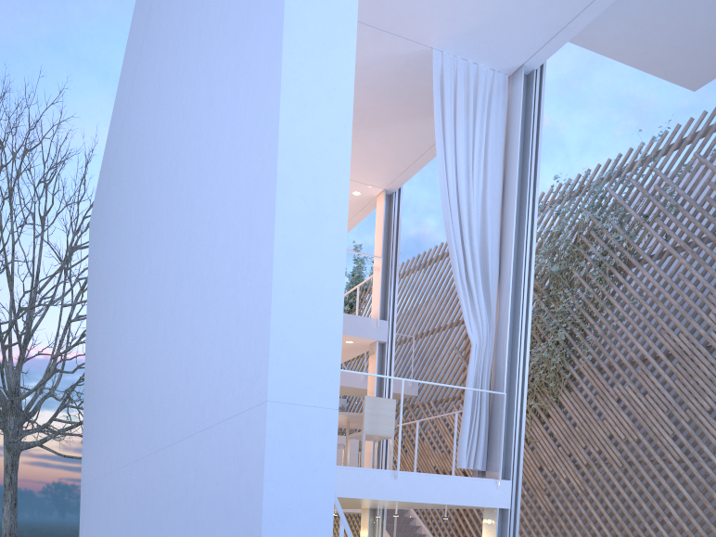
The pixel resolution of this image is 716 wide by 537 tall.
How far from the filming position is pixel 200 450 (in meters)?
2.61

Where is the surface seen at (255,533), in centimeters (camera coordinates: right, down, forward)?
(-27, 64, 187)

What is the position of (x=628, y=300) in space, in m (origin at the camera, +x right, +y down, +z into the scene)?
(2.09, 0.23, 6.18)

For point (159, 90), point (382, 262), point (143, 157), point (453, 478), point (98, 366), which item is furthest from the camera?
point (98, 366)

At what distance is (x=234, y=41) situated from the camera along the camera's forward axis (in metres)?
2.77

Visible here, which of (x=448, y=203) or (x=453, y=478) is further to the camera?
(x=448, y=203)

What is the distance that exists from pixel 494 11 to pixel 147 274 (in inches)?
87.4

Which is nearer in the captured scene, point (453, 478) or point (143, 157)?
point (453, 478)

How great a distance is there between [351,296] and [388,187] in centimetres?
387

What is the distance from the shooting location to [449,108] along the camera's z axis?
489 centimetres

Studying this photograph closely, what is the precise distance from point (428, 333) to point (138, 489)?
203 inches

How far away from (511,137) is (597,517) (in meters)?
2.89

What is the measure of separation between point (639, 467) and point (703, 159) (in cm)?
218

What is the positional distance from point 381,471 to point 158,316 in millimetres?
1346

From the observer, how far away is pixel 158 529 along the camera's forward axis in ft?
10.8

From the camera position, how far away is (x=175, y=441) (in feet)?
10.1

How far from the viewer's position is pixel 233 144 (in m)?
2.62

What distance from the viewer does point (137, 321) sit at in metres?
4.58

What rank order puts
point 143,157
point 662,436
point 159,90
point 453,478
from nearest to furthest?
point 453,478 → point 159,90 → point 143,157 → point 662,436

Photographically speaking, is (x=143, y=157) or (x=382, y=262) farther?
(x=382, y=262)

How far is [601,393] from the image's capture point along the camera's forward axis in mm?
6142

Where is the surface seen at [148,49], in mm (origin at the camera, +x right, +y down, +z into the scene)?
(-1144, -1107, 4990)

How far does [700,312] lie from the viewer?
555 cm
